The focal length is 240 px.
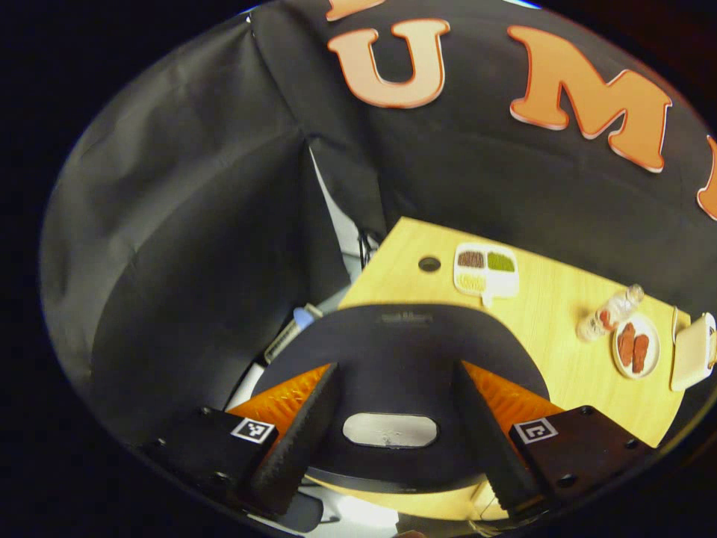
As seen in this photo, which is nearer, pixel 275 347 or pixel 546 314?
pixel 546 314

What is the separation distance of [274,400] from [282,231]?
2.723 ft

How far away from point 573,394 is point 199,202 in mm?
987

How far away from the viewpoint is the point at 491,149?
0.416 m

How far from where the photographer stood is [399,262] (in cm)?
62.2

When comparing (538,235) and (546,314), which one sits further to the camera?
(538,235)

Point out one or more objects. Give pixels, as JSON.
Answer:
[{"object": "silvery oval plate", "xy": [390, 431]}]

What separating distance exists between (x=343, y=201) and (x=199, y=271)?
0.658m

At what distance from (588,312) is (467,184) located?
0.496 m

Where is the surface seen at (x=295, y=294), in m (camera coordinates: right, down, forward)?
(-0.304, 0.133, 1.108)

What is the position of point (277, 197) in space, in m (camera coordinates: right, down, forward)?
(-0.286, -0.276, 0.759)

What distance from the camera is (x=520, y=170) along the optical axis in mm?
406

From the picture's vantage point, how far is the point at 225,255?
2.147 ft

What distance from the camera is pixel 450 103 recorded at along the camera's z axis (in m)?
0.376

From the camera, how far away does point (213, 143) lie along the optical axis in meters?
0.478

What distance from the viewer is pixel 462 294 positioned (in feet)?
1.652

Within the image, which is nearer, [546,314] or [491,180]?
[546,314]

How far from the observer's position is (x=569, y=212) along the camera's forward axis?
39.5cm
